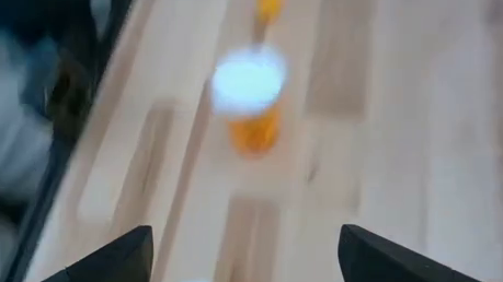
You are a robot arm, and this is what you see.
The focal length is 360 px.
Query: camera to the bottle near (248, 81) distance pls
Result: Roughly 0.224 meters.
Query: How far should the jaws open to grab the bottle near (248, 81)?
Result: Roughly 0.042 meters.
